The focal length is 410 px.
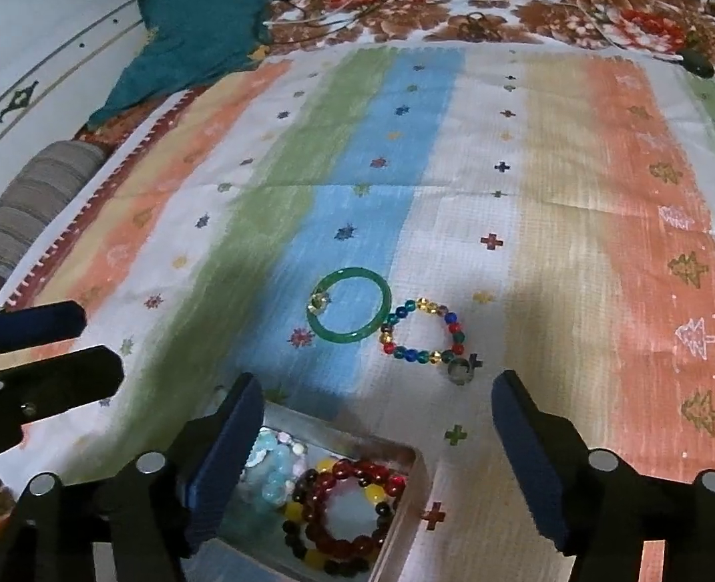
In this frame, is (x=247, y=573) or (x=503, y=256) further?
(x=503, y=256)

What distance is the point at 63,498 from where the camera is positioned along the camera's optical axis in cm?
6.6

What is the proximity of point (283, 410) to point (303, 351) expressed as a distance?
0.09 m

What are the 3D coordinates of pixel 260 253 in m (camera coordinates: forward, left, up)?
(0.410, 0.099, 0.038)

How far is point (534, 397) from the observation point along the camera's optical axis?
26.0 cm

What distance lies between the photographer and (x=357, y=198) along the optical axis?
0.42 m

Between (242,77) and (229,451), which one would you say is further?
(242,77)

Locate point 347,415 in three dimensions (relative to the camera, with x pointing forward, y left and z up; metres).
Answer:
(0.292, 0.008, -0.091)

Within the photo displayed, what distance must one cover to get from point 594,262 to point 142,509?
350 millimetres

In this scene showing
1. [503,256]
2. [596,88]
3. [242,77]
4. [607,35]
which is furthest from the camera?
[242,77]

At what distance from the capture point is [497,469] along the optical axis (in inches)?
9.36

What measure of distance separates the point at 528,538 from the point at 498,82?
0.56 meters

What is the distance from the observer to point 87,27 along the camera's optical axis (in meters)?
0.81

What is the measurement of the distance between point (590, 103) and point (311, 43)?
588 mm

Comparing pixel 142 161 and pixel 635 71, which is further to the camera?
pixel 142 161

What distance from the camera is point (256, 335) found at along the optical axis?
0.35 m

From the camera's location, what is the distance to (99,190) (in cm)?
62.3

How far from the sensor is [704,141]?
359mm

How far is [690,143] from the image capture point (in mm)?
363

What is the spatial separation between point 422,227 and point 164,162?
1.520ft

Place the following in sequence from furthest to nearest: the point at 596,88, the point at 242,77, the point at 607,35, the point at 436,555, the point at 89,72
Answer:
the point at 89,72 > the point at 242,77 > the point at 607,35 > the point at 596,88 > the point at 436,555

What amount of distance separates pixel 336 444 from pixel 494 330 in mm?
144

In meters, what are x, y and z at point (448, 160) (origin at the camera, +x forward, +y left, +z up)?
(0.429, -0.099, 0.144)
